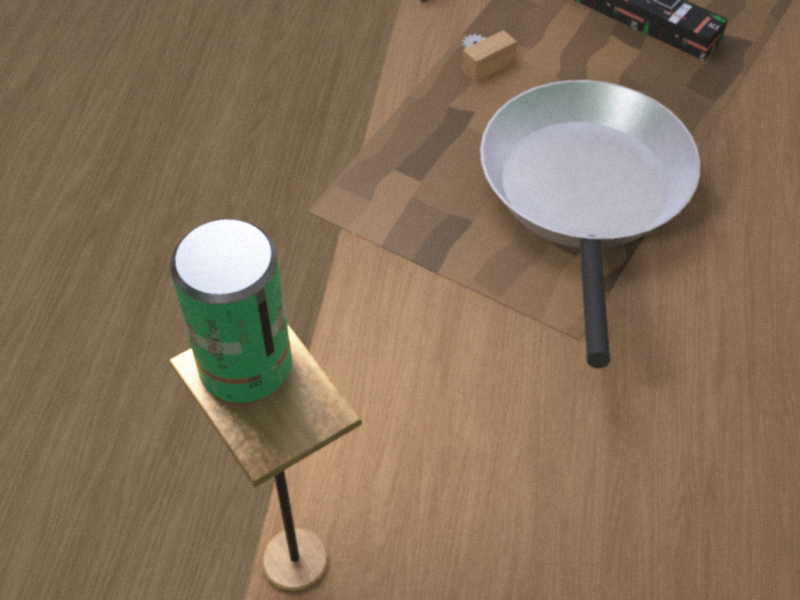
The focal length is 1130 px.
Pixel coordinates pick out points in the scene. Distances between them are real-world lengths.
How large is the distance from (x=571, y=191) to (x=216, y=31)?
1.780 metres

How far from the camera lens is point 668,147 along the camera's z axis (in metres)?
1.285

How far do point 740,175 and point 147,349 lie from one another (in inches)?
52.64

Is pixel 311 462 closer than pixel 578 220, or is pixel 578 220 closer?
pixel 311 462

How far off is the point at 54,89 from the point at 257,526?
1269 millimetres

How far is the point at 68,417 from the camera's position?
2165 millimetres

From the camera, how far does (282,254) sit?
7.882 feet

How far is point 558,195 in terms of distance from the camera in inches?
49.77

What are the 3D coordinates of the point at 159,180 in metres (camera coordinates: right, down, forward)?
(-0.537, -0.267, 2.530)

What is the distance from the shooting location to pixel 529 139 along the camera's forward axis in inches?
51.83

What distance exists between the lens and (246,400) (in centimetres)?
76.7

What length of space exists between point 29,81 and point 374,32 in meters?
0.845

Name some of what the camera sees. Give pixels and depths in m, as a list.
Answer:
- pan [590,175]: 1.282 m
- can [233,309]: 0.684 m

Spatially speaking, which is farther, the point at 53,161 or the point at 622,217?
the point at 53,161

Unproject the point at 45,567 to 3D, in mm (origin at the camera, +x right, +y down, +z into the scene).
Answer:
(-620, 468, 1983)

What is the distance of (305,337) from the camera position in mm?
2274

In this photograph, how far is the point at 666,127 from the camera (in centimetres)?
128.8

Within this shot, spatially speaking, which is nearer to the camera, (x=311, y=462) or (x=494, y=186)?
(x=311, y=462)
